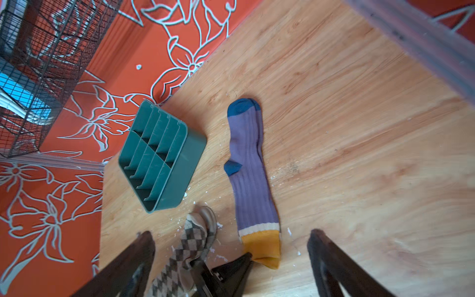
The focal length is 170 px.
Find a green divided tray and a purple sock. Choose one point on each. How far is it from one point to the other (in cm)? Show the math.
Green divided tray: pixel (164, 147), depth ≈ 50.2 cm
Purple sock: pixel (256, 212), depth ≈ 34.1 cm
Difference in the image plane ≈ 28.2 cm
Depth difference = 50.2 − 34.1 = 16.1 cm
Total distance = √(difference in the image plane² + depth difference²) = √(28.2² + 16.1²) = 32.5 cm
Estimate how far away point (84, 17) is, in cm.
38.7
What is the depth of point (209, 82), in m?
0.531
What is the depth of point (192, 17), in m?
0.482
